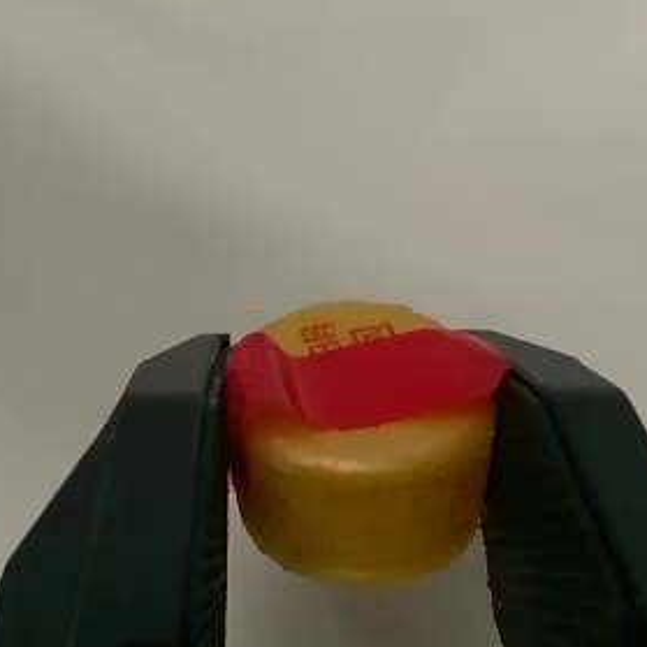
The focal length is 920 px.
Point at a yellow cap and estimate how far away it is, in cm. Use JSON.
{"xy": [358, 441], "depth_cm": 7.8}
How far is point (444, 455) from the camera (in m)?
0.079
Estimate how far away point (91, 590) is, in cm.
6.3
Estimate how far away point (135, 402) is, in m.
0.078
